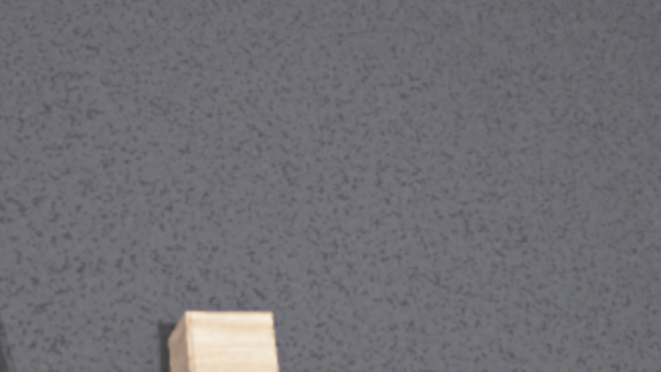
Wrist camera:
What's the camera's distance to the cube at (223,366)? Around 24.2 cm.
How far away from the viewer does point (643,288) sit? Around 34.5 cm.
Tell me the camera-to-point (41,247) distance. Around 26.6 cm.
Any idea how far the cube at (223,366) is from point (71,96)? Around 11.1 cm.
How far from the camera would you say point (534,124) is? Around 36.6 cm.
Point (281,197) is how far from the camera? Around 30.6 cm.
